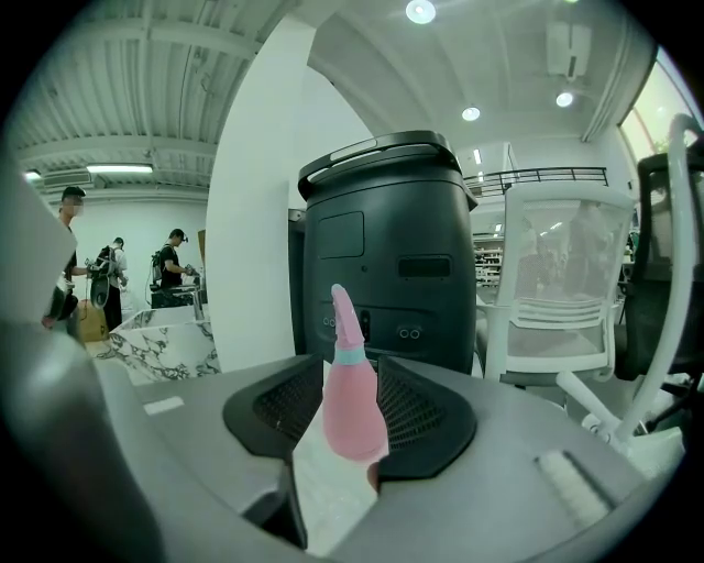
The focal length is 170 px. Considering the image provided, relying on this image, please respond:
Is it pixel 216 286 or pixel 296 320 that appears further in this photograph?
pixel 296 320

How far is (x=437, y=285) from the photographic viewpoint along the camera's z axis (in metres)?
0.356

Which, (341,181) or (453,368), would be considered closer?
(453,368)

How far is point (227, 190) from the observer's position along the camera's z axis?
36.4cm

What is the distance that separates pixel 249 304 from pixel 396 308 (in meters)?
0.401

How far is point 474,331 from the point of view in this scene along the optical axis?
37.6cm

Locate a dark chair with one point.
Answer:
[660,275]

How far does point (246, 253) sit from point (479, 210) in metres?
5.853

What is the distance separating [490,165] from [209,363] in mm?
6909

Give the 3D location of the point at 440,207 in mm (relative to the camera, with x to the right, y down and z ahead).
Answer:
(207, -164, 348)

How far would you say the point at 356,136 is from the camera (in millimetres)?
1969

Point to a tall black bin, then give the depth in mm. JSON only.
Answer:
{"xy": [378, 254], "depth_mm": 404}

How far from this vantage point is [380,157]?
1.284 feet

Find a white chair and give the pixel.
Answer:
(561, 291)

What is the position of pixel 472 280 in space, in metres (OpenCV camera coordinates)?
(0.298, 0.010, 0.361)

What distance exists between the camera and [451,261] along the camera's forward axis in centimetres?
34.6

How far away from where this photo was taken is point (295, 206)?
864 mm

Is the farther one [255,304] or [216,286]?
[255,304]

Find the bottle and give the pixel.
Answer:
(353, 401)

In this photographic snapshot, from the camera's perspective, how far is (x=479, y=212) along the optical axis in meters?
4.095

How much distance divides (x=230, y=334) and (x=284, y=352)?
0.184m
